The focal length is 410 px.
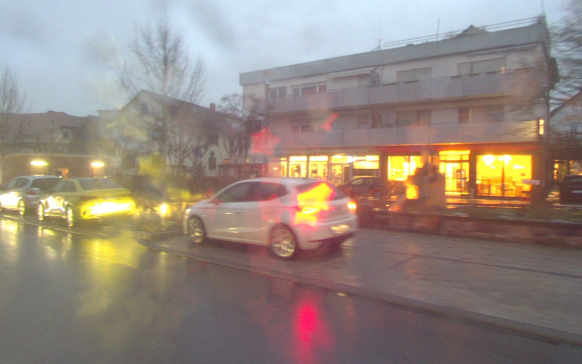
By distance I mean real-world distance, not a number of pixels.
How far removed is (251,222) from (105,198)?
6.58 metres

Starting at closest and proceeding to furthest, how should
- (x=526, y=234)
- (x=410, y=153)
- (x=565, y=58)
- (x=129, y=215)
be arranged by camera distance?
(x=526, y=234) → (x=565, y=58) → (x=129, y=215) → (x=410, y=153)

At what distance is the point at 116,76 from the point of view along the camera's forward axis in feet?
35.0

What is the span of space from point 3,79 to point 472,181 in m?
26.4

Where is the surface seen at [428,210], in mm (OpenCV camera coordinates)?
(3903, 783, 11627)

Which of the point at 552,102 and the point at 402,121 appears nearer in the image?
the point at 552,102

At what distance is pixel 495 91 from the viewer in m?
23.6

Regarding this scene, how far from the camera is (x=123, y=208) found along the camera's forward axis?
12.7m

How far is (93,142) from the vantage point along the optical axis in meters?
54.7

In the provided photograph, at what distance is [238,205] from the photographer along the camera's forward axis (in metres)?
8.10

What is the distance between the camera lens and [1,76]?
20.2m

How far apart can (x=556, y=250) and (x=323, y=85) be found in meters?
25.9

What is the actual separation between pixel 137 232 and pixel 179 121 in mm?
3073

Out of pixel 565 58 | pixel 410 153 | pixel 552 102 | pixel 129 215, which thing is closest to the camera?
pixel 565 58

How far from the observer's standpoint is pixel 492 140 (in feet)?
77.9

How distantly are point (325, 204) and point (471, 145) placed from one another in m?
20.3

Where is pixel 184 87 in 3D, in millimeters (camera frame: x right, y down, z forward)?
(-2731, -2363, 10605)

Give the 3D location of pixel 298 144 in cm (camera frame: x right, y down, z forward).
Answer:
(62, -284, 3183)

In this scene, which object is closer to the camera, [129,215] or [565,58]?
[565,58]

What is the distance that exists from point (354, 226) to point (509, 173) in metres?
26.0

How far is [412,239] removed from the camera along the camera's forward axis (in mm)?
9479

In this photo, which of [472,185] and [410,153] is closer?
[472,185]

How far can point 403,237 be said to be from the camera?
32.7 ft
